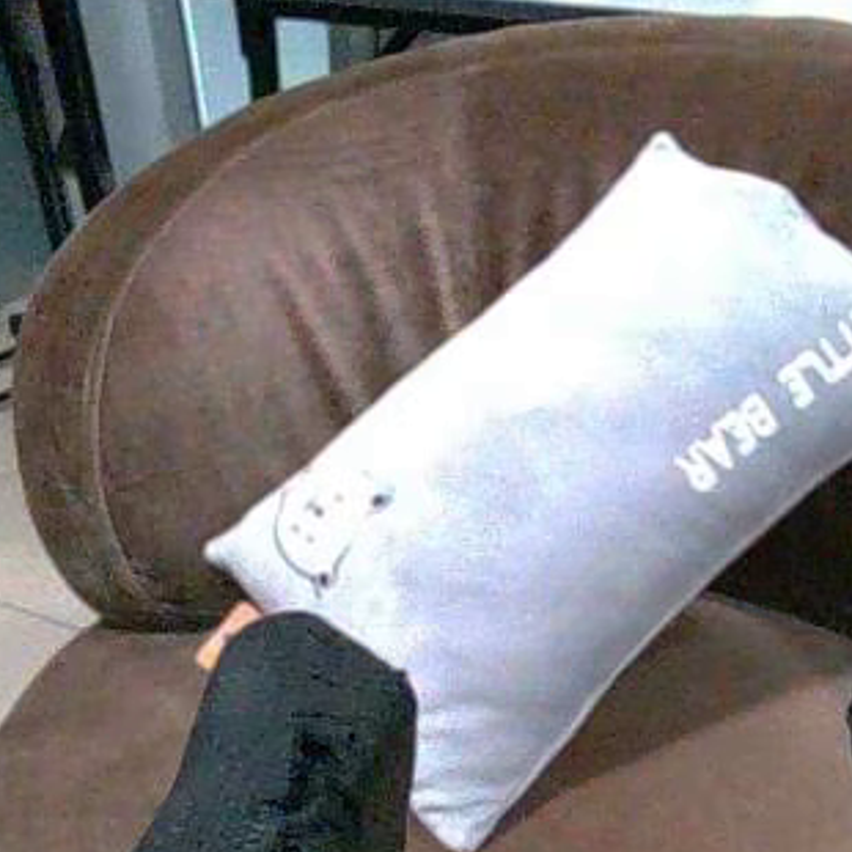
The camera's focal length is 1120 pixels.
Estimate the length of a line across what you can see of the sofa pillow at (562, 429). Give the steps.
Physical span ~ 21.4 cm
Endpoints: (465, 327), (705, 581)
Span in pixels = sqrt((705 - 465)**2 + (581 - 327)**2) = 349 px
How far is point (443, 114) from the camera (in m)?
0.797
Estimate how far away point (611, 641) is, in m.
0.611
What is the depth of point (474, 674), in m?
0.594
